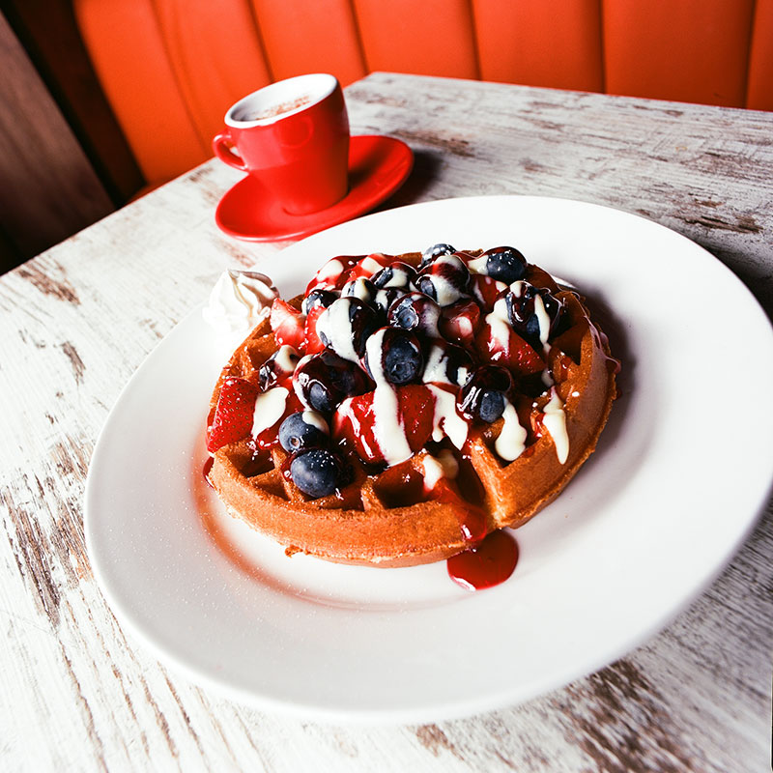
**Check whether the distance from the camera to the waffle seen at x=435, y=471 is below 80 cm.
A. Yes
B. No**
A

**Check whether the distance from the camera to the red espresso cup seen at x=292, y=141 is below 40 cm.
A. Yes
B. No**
B

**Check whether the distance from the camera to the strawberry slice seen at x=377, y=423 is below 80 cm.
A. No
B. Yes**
B

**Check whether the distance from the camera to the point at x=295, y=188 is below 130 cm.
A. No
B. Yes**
B

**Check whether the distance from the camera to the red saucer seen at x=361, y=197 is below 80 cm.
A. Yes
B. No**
A

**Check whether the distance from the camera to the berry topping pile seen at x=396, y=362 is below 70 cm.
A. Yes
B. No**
A

